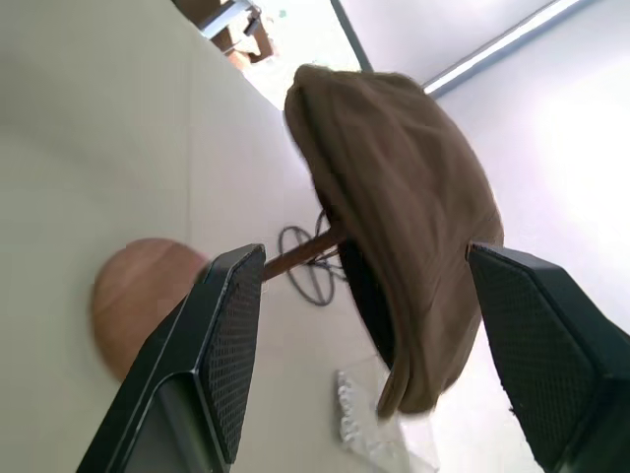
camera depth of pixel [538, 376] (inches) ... 2.8
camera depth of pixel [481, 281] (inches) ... 3.8
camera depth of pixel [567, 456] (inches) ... 2.5
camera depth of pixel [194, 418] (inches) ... 2.4
